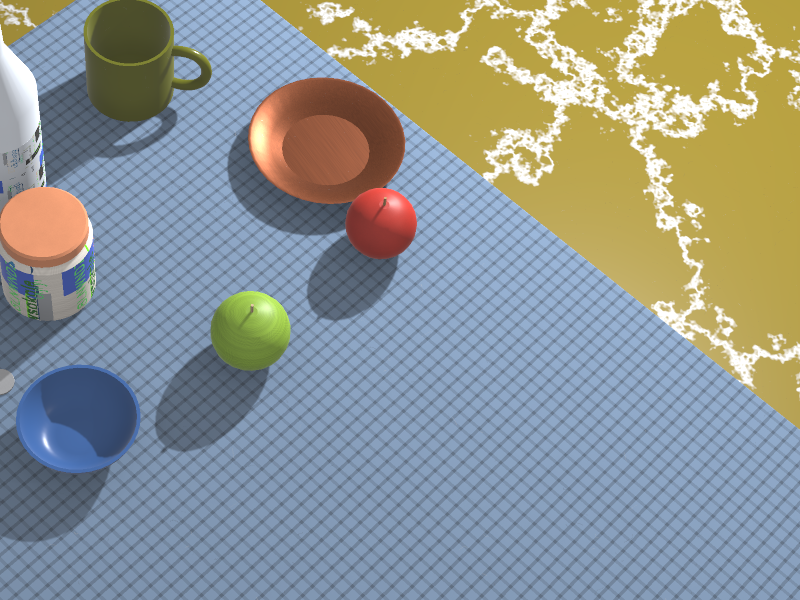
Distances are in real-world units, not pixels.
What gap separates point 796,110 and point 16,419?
5.234 ft

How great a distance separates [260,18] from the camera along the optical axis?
1.807m

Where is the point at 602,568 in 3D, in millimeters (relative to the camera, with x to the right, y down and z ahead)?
(167, 222, 1531)

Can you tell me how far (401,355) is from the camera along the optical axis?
162.0 cm

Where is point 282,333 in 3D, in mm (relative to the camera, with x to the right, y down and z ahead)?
(-99, 28, 1562)

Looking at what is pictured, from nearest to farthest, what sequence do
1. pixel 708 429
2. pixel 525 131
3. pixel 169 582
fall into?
pixel 169 582 → pixel 708 429 → pixel 525 131

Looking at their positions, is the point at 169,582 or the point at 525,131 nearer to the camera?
the point at 169,582

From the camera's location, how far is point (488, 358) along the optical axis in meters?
1.627

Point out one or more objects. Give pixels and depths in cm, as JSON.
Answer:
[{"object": "jar", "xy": [46, 254], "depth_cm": 152.2}, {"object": "bowl", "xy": [78, 419], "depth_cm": 154.9}]

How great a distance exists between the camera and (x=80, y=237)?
5.032ft

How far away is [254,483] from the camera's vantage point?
153.9 centimetres

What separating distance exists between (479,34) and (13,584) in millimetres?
1516

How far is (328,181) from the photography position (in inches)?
67.17

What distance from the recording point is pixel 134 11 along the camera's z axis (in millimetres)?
1710

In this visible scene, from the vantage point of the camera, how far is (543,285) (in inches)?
65.92

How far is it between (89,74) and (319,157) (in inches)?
8.80

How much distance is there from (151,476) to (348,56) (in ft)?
4.299

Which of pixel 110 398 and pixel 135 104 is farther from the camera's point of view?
pixel 135 104
